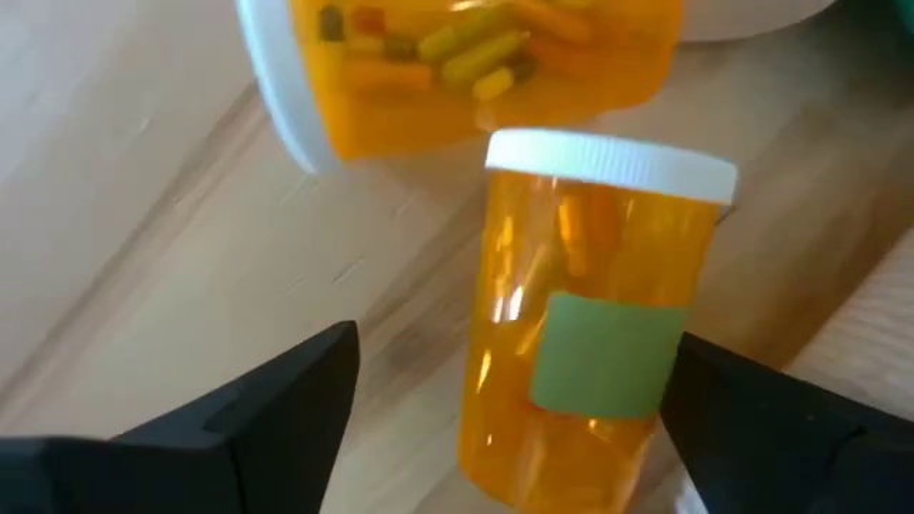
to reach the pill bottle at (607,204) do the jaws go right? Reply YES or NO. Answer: YES
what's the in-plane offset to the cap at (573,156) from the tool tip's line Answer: right by 0.8 cm; up by 4.6 cm
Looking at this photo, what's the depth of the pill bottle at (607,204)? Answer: 7.3 cm
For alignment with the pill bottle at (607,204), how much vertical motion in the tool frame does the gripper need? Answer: up by 3.9 cm
